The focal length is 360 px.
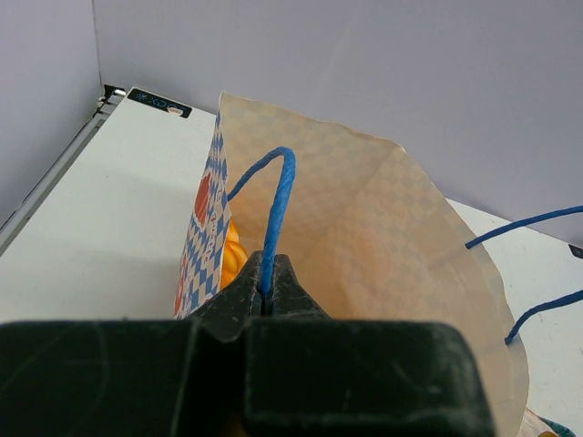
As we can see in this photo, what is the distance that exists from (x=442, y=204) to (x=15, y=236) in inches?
19.40

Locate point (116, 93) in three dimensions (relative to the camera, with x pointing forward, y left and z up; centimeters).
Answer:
(66.1, 31.4, 24.0)

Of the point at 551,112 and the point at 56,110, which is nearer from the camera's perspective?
the point at 56,110

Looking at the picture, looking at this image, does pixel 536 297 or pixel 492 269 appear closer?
pixel 492 269

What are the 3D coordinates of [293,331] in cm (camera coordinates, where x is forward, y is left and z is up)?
(3.4, -0.1, -1.1)

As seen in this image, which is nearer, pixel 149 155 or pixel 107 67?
pixel 149 155

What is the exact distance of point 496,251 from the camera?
70.7cm

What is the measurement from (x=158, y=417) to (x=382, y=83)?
64.2 cm

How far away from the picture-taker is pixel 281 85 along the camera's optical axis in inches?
24.62

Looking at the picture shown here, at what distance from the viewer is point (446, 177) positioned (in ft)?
2.384

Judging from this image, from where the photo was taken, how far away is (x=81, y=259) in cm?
44.1

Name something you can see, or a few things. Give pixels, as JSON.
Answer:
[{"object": "thin blue cord", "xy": [272, 208]}]

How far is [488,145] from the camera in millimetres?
654

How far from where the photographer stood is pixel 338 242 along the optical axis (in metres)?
0.396

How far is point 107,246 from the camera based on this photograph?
462 mm

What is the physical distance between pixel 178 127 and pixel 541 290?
0.747m

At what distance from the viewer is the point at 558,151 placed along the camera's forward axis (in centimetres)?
64.4

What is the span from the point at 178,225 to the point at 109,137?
19.8 centimetres
